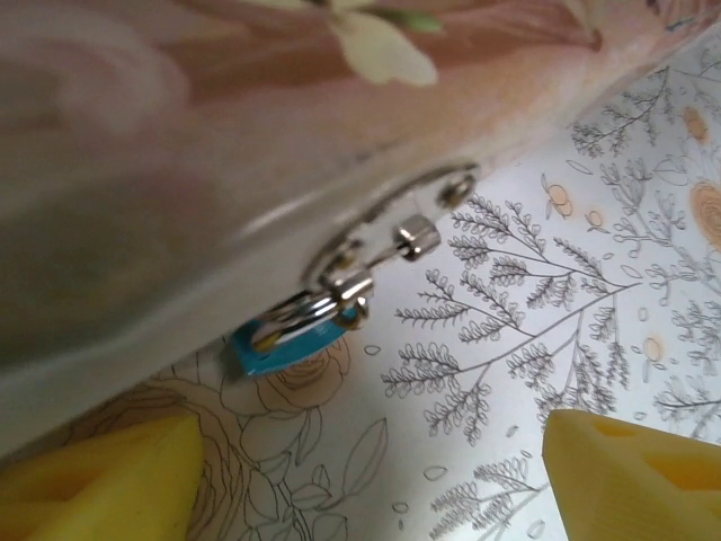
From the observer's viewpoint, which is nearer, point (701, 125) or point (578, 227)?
point (578, 227)

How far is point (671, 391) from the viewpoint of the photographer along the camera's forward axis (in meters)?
0.164

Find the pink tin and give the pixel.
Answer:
(170, 192)

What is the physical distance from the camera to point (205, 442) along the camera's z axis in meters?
0.098

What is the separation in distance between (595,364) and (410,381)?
74 mm

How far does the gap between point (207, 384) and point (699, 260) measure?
0.698 ft

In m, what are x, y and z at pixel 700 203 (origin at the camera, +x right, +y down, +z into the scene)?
(0.164, -0.033, 0.212)

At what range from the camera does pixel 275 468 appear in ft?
0.337

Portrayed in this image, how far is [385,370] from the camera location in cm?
12.1

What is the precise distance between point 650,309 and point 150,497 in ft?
0.597

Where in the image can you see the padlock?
(283, 346)

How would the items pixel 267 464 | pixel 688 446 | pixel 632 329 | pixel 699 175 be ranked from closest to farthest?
pixel 688 446, pixel 267 464, pixel 632 329, pixel 699 175

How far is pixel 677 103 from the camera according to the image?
0.761ft

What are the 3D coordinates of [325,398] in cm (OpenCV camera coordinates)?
(-1.0, 3.2, 11.2)

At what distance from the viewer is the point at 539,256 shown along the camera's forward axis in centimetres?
15.7

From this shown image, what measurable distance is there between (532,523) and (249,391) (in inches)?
3.54

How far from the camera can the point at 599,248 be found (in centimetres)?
17.2

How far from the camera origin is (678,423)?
16.1cm

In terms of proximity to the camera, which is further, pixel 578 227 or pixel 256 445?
pixel 578 227
